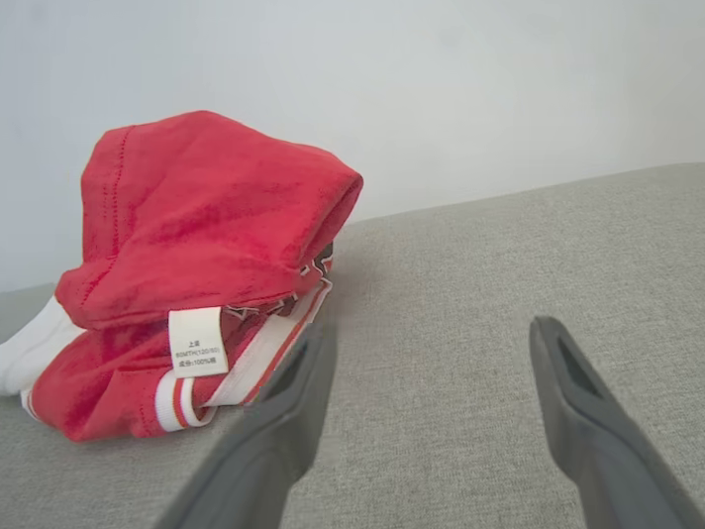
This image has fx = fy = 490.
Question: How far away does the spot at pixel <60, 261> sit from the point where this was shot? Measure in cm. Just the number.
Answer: 72.6

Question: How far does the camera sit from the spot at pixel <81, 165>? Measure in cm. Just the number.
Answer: 67.2

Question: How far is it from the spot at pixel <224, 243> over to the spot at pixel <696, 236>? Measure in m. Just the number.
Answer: 0.299

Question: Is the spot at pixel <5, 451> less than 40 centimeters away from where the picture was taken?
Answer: Yes.

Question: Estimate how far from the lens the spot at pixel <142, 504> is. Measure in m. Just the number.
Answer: 0.226

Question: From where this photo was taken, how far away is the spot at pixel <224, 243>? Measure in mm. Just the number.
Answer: 268

